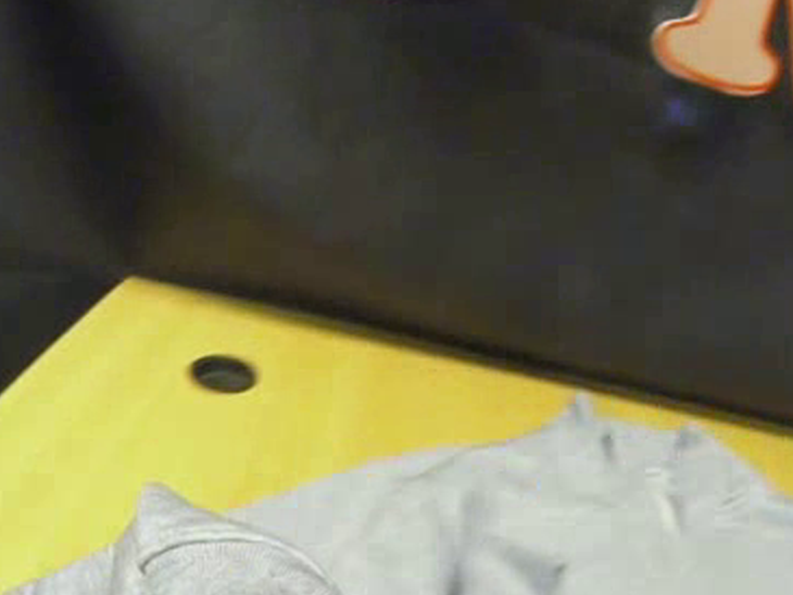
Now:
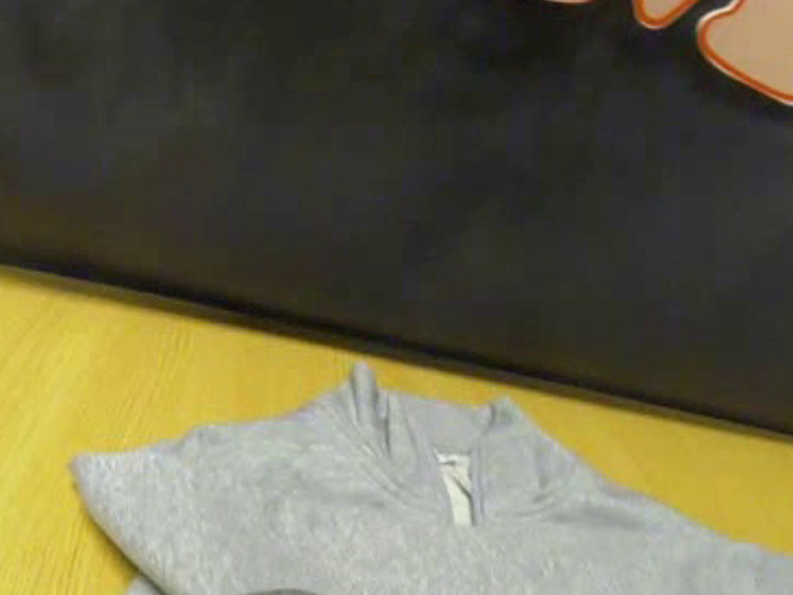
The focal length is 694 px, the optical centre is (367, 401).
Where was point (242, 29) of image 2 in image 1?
[490, 111]
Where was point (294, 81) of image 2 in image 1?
[533, 156]
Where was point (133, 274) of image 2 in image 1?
[387, 314]
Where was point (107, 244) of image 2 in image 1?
[366, 288]
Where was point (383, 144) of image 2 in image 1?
[604, 210]
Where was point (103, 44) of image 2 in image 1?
[370, 118]
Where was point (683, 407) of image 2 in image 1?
out of view
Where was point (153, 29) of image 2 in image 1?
[414, 107]
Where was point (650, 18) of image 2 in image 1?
out of view
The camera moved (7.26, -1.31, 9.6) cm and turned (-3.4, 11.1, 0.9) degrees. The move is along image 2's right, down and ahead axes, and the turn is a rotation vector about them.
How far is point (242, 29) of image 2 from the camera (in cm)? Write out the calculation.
Match in image 1: (490, 111)
Lens distortion: too large to triangulate
Estimated depth ≈ 36.3 cm
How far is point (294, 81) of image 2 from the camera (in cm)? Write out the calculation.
Match in image 1: (533, 156)
Lens distortion: too large to triangulate
Estimated depth ≈ 39.0 cm
